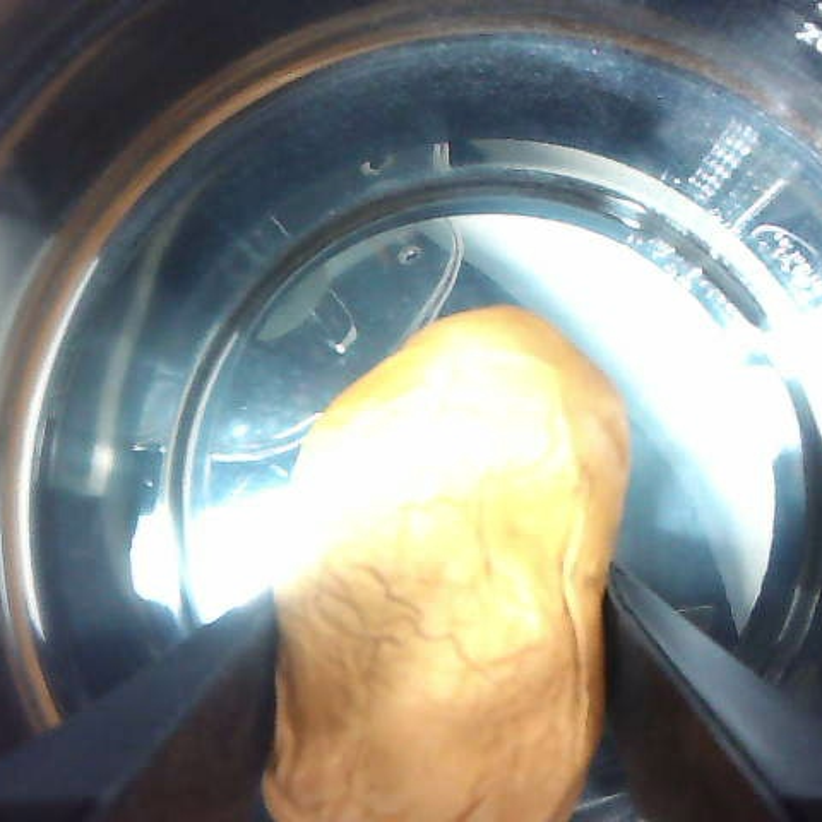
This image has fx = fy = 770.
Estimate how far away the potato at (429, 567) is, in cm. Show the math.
Actual span ≈ 3.7 cm
Endpoints: (319, 556), (604, 585)
Apparent span = √((604 − 319)² + (585 − 556)²) = 286 px
Distance from the camera = focal length × actual span ÷ apparent span = 770 × 3.7 ÷ 286 = 10.0 cm
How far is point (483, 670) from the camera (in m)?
0.094
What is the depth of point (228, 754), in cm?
9.4
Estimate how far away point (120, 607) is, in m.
0.157
